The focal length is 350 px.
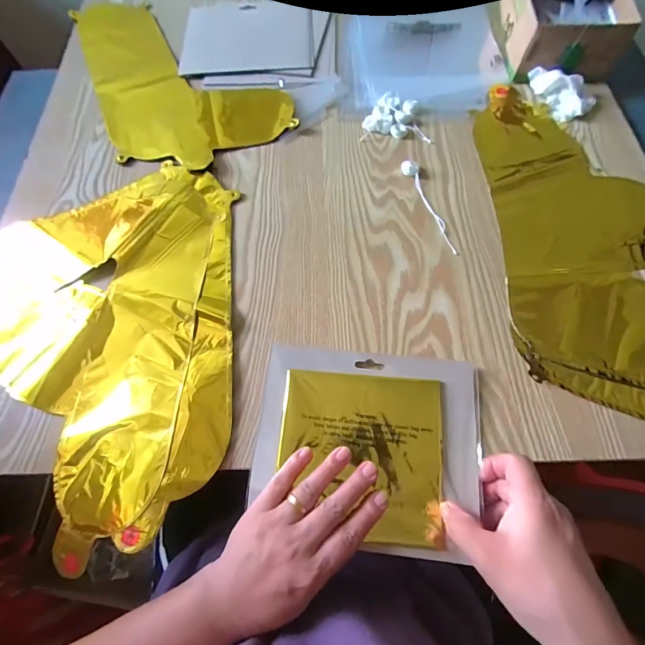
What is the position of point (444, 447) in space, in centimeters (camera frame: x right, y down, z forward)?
(10.7, 10.9, 30.9)

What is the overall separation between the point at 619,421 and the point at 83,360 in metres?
0.51

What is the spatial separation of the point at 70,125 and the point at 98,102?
0.06 metres

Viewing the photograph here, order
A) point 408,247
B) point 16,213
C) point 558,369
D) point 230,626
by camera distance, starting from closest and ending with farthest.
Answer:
point 230,626
point 558,369
point 408,247
point 16,213

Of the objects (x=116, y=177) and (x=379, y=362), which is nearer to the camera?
(x=379, y=362)

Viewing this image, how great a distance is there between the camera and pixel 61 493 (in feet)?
1.01

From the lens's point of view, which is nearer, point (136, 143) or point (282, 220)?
point (282, 220)

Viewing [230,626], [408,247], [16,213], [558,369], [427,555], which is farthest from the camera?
[16,213]

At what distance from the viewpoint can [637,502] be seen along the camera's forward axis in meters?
0.62

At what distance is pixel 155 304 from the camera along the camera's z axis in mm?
369

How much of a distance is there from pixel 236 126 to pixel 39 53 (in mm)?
826

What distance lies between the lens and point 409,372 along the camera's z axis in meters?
0.33

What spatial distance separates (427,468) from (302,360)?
147mm

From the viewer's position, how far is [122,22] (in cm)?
57.8

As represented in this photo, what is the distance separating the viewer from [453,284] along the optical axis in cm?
37.8

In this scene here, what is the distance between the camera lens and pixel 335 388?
0.33 m

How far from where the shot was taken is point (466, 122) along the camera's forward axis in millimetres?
479

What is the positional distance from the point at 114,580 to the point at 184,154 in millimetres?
817

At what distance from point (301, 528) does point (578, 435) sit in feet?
0.83

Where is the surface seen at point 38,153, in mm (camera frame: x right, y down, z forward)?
(-388, -231, 475)

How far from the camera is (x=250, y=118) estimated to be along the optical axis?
48.5cm

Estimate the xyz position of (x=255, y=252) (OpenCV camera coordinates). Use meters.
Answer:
(-0.077, -0.081, 0.405)

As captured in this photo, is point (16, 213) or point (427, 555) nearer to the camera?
point (427, 555)
